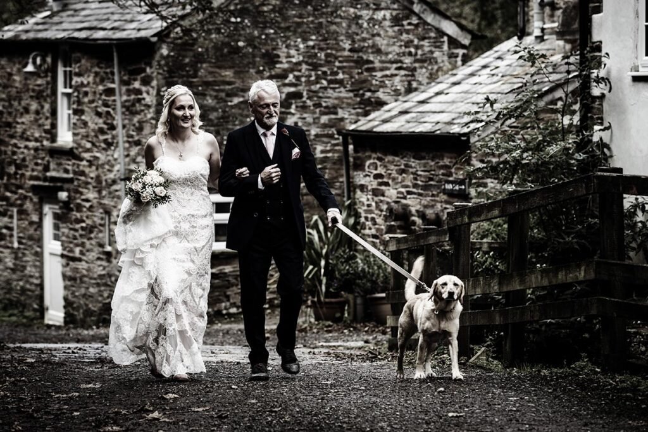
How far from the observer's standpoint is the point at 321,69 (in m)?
19.3

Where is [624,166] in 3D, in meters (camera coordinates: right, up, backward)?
(2.83, 0.47, -9.80)

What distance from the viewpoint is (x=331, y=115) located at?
765 inches

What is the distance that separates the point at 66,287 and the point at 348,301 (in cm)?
748

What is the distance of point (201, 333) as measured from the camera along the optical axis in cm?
802

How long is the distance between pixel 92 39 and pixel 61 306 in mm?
5913

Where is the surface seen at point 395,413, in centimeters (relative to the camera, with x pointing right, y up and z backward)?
(42, -117, -616)

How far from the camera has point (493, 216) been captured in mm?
8219

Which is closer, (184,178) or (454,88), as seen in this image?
(184,178)

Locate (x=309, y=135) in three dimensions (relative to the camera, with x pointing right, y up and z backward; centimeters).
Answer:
(-28, 149, -1934)

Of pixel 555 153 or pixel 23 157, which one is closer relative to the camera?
pixel 555 153

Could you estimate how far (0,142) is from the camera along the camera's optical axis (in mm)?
23125

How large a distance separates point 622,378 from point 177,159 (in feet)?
12.3

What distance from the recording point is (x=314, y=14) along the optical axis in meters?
19.2

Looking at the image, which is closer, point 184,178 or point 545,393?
point 545,393

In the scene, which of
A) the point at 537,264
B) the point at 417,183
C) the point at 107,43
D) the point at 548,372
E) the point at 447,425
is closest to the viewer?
the point at 447,425

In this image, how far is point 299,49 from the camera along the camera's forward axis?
19.2 m

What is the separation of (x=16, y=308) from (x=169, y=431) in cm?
1838

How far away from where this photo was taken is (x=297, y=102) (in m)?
19.2

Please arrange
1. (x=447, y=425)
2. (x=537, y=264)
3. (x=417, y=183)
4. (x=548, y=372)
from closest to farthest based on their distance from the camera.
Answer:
1. (x=447, y=425)
2. (x=548, y=372)
3. (x=537, y=264)
4. (x=417, y=183)

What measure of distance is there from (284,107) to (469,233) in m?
10.8

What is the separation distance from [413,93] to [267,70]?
2769 mm

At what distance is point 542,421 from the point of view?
593 centimetres
